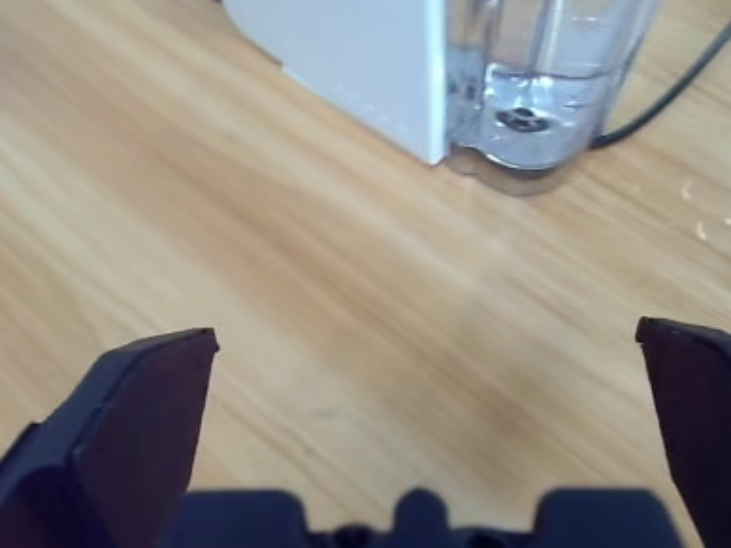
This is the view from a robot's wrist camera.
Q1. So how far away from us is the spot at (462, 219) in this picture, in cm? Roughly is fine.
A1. 33

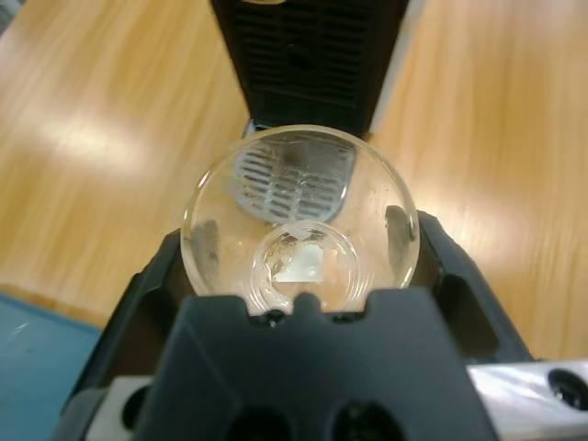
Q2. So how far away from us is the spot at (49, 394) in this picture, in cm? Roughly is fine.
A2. 19

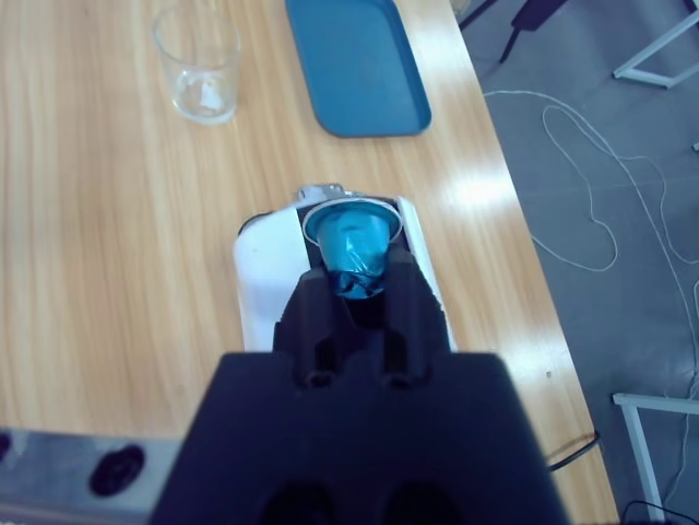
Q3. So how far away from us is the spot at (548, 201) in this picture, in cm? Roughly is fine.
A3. 167

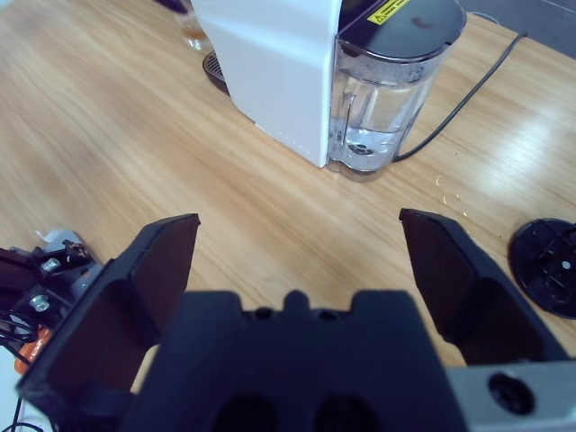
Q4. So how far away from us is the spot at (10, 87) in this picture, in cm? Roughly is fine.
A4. 46

